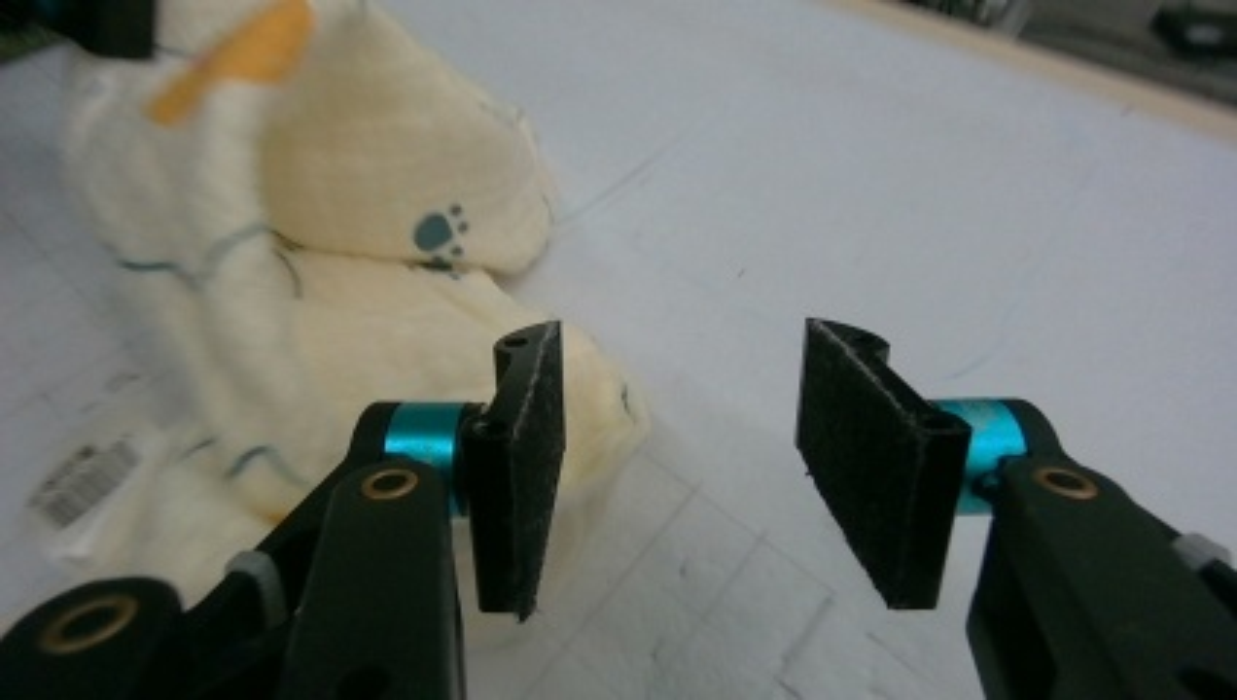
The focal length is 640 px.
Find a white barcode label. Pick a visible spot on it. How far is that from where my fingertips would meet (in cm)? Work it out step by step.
Where the fingertips would meet: pixel (668, 386), depth ≈ 11.2 cm
White barcode label: pixel (97, 471), depth ≈ 15.3 cm
Forward = object depth - fingertip depth = 15.3 - 11.2 = 4.1 cm
Right of the fingertips ≈ -13.5 cm
Down from the fingertips ≈ 2.3 cm
Total distance = √(forward² + right² + down²) = √(4.1² + (-13.5)² + 2.3²) = 14.3 cm
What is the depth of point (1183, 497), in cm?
16.1
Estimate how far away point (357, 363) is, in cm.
16.0
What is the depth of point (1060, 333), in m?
0.193
